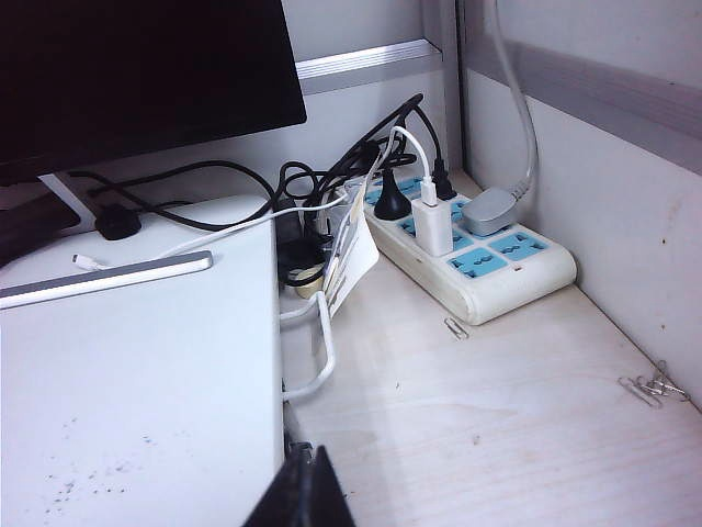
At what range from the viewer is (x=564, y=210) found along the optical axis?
40.8 centimetres

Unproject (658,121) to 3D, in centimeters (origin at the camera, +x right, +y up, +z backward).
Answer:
(16.8, 7.8, -27.9)

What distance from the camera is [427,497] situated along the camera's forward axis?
0.878 feet

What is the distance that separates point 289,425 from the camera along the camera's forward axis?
324 mm

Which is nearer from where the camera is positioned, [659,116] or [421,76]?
[659,116]

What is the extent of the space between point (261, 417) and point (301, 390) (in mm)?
73

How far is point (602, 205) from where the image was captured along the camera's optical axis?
35.2cm

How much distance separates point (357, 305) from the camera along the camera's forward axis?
0.43 meters

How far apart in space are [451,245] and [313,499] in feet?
1.16

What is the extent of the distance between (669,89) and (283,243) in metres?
0.33

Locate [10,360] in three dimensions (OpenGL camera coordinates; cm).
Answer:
(-22.9, -6.5, -33.0)

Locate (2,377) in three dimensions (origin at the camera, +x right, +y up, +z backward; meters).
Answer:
(-0.224, -0.073, -0.315)

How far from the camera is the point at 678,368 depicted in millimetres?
302

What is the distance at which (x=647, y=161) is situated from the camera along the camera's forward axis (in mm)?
296

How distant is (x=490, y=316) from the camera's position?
378mm

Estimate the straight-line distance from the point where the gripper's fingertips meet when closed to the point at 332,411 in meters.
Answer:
0.24

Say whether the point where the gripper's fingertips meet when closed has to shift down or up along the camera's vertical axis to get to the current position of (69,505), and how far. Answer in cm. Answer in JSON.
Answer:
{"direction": "down", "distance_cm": 7.2}

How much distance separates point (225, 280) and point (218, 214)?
0.14 m

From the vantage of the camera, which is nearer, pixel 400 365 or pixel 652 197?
pixel 652 197

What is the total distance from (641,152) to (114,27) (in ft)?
1.19

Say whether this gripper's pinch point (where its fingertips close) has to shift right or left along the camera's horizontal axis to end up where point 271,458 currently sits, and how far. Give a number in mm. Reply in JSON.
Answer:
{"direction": "left", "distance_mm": 31}

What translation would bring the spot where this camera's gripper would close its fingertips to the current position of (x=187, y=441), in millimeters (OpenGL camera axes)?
(-75, -51, -151)

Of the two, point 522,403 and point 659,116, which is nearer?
point 659,116

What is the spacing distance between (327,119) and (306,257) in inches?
8.06

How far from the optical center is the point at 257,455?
0.763 ft

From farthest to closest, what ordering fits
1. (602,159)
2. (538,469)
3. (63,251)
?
(63,251)
(602,159)
(538,469)

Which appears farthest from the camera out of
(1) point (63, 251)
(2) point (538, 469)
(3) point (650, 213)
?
(1) point (63, 251)
